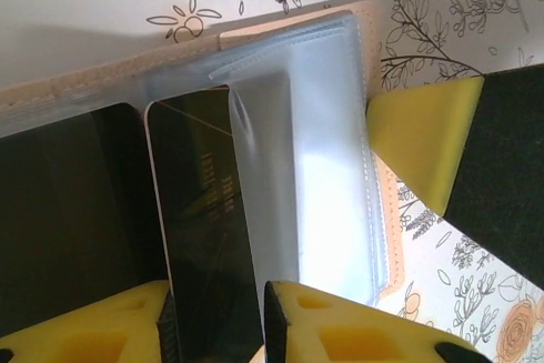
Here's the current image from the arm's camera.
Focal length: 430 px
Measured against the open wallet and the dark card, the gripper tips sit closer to the dark card.
